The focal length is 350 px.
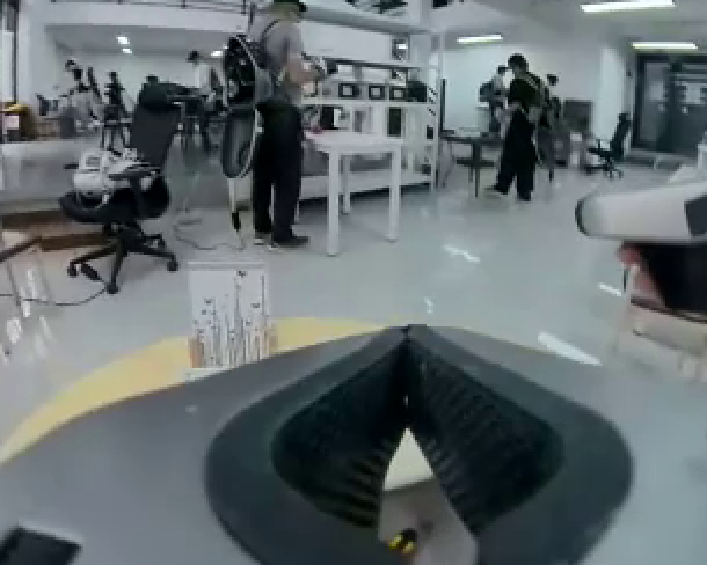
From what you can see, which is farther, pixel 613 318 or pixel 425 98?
pixel 425 98

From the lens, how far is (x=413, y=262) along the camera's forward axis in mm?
2451

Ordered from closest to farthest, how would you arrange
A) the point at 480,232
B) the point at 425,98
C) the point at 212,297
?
the point at 212,297 → the point at 480,232 → the point at 425,98

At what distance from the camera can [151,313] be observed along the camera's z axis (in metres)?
1.807

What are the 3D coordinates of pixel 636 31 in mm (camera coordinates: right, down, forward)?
(4864, -3907, 3722)

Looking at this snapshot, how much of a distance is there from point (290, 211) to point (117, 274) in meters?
1.173

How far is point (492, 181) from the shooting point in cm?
443.7

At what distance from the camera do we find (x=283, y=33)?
1790 mm

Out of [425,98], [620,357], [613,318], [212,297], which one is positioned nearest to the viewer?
[212,297]

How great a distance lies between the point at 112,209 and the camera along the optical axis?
178.1 centimetres

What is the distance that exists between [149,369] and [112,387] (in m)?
0.052

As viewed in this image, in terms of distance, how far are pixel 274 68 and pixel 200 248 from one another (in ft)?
4.502

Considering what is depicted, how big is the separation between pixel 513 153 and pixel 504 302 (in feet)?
7.909

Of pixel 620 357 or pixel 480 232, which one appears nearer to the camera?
pixel 620 357

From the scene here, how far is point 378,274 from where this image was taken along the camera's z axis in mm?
2312

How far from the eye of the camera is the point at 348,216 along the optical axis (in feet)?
10.535

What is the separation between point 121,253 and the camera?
2.020 m

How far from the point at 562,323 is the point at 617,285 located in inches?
28.40

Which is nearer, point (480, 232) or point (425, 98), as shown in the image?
point (480, 232)

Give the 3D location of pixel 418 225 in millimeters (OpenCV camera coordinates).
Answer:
(576, -490, 3081)

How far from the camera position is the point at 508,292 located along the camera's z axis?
2.108 m

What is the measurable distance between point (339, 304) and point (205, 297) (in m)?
1.603

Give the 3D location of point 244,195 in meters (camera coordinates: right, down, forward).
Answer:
(-1.046, -0.777, 3.224)
